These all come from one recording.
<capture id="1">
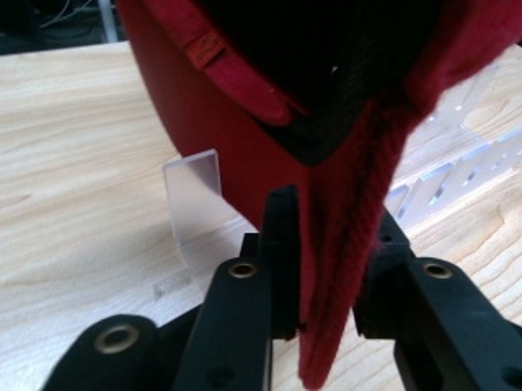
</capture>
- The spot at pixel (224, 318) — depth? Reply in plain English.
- About 59 mm.
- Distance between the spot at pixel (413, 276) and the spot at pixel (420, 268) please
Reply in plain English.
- ~3 mm
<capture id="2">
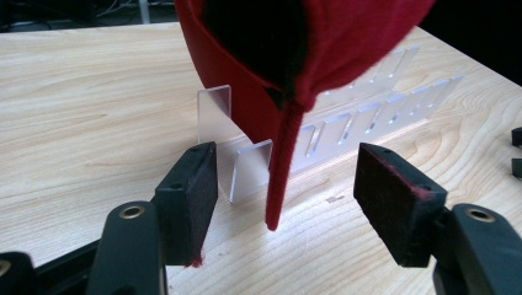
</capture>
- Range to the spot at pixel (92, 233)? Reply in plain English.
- Depth: 191 mm.
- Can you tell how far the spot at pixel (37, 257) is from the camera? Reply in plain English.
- Somewhere near 172 mm.
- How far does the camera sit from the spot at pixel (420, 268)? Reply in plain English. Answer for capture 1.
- Somewhere near 71 mm.
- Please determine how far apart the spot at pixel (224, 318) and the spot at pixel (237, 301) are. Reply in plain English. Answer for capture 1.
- That's roughly 5 mm.
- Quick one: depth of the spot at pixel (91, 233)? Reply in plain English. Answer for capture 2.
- Approximately 192 mm.
